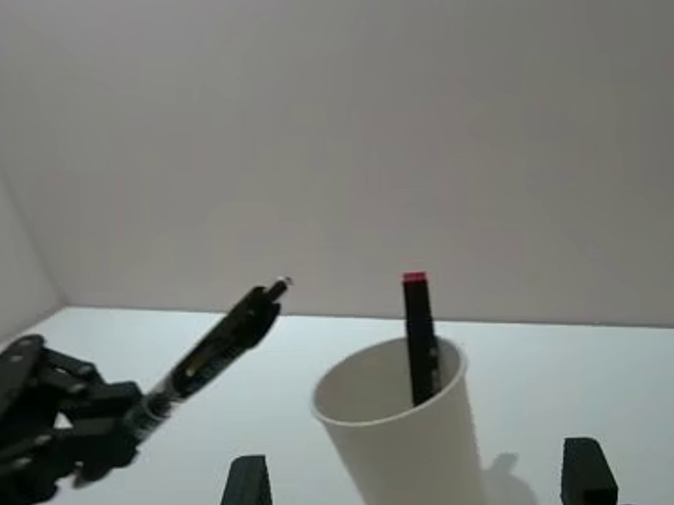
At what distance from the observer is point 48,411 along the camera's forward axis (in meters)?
0.307

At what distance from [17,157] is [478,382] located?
0.706 metres

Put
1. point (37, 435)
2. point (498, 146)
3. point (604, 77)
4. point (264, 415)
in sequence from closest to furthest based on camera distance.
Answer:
point (37, 435), point (604, 77), point (498, 146), point (264, 415)

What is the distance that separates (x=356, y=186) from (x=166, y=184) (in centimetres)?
26.2

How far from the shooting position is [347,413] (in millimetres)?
418

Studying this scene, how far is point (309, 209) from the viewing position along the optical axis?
715mm

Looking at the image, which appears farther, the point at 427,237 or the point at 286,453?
the point at 427,237

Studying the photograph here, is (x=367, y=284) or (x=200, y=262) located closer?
(x=367, y=284)

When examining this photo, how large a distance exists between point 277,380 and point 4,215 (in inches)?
20.00

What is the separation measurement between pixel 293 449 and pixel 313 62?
1.073ft

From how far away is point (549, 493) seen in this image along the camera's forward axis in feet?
1.437

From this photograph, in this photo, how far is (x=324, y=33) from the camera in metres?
0.606

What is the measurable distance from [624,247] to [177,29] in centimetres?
45.7

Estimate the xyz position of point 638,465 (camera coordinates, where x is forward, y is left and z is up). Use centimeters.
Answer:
(43.4, -19.0, -13.5)

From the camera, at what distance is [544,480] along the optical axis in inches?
17.68

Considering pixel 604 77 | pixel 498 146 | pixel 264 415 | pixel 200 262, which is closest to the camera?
pixel 604 77

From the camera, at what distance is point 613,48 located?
476mm

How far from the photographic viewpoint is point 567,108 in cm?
51.5

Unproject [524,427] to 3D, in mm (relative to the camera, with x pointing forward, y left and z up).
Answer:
(503, -134, -126)

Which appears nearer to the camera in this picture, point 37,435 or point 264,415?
point 37,435

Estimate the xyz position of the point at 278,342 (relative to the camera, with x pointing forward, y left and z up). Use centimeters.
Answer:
(74.2, 5.8, -9.2)

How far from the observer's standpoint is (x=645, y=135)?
49.0 centimetres

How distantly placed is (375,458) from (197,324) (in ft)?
1.730
